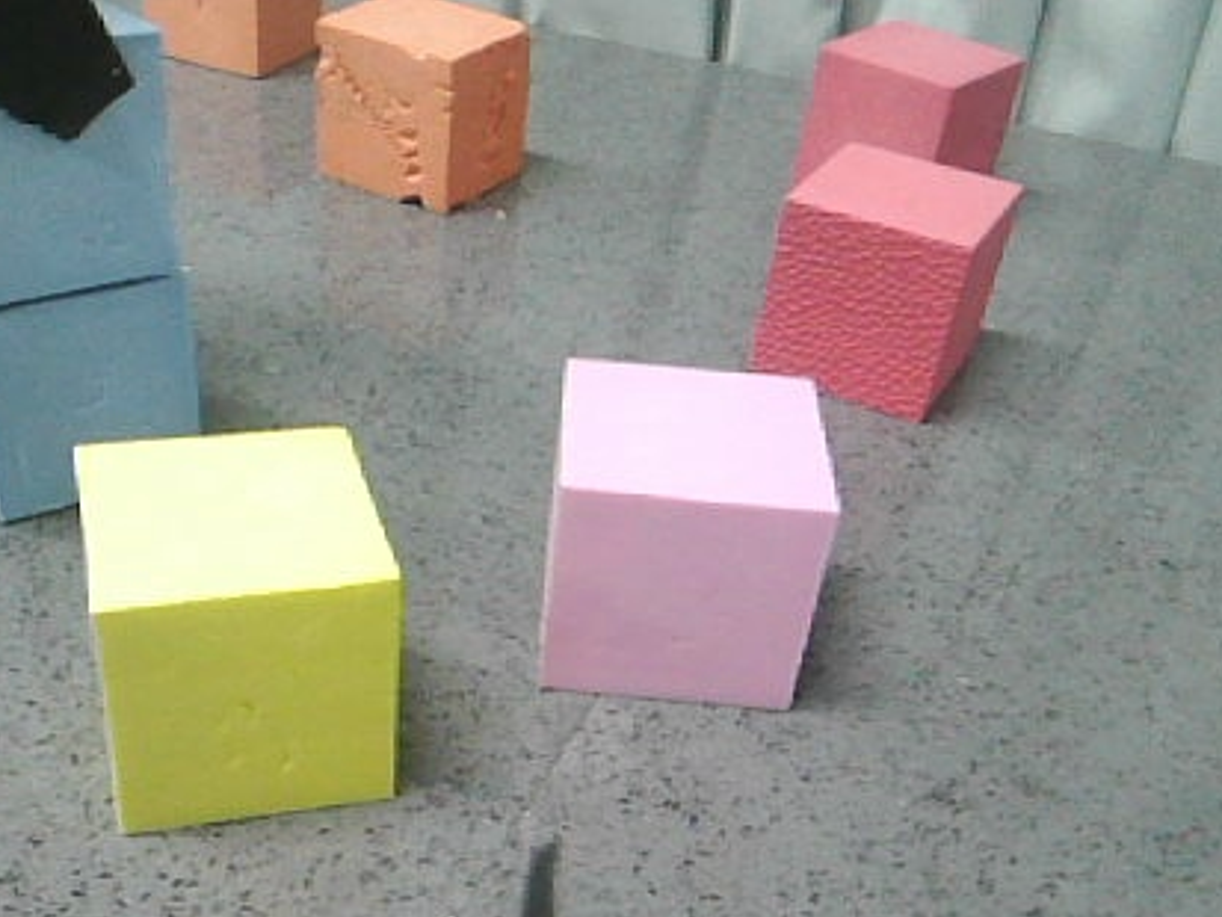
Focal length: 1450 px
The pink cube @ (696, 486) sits 32.5 centimetres from the camera.
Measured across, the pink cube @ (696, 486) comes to 6.3 centimetres.
